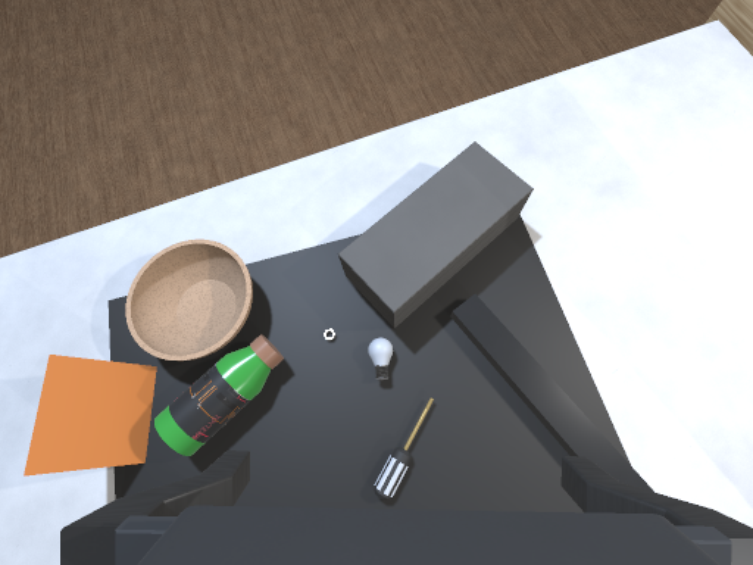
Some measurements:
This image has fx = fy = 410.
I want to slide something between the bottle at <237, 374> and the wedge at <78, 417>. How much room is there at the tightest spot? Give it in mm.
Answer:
26
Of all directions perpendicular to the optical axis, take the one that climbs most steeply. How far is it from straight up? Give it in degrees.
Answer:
70
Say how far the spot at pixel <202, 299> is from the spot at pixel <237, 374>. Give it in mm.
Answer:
107
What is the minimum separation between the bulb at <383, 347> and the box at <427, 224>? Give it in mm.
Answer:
15
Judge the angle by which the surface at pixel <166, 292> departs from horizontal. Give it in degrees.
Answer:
48
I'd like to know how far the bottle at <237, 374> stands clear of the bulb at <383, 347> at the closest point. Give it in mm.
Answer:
76
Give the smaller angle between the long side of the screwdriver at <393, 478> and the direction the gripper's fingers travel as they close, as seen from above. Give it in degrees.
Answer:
60
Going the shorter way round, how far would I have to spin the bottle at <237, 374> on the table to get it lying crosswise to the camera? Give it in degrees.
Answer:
44
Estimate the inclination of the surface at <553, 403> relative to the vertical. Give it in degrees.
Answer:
90
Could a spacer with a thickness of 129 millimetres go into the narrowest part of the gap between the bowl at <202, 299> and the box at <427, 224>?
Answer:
no
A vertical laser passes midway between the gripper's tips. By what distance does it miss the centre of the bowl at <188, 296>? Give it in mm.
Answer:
227
